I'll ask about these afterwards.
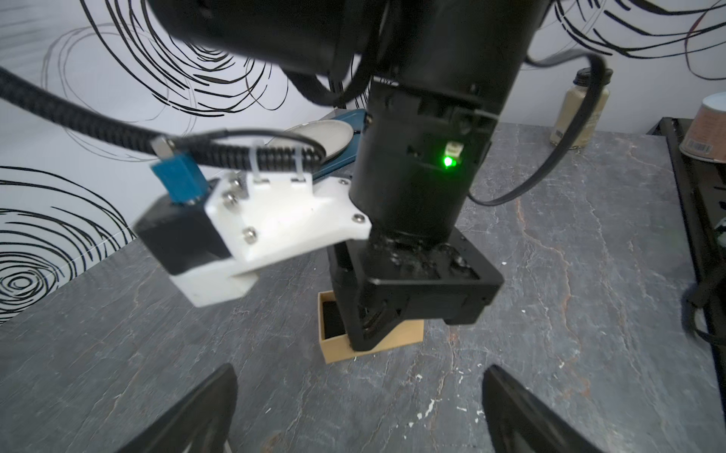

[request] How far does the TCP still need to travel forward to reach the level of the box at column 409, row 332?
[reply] ~0.101 m
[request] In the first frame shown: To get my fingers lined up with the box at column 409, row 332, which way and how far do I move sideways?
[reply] right: 0.043 m
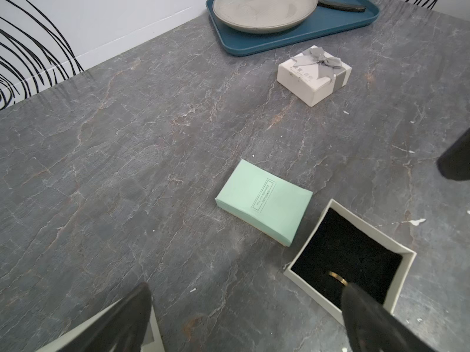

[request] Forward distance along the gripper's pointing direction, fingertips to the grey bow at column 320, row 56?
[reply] ~0.273 m
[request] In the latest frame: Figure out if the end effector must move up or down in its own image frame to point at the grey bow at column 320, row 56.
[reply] up
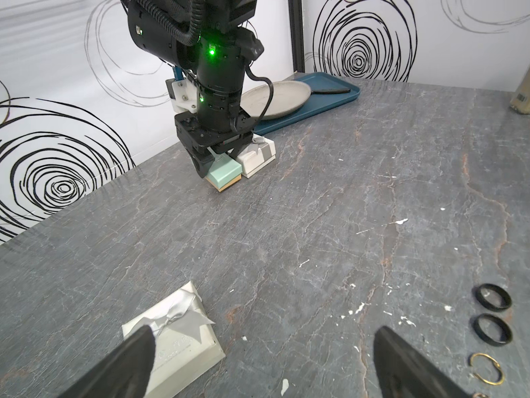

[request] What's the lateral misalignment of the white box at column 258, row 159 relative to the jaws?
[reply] left: 0.013 m
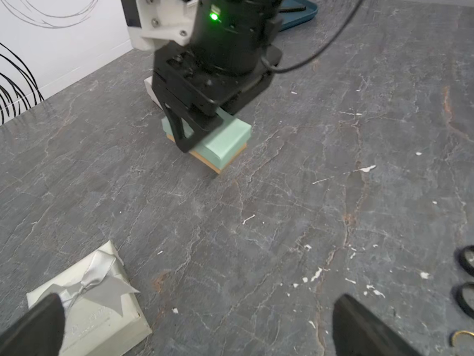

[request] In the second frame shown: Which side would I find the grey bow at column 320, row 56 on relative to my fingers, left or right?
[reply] right
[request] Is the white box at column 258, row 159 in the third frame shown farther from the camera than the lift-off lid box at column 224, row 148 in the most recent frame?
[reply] yes
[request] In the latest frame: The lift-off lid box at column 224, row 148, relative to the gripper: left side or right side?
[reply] right
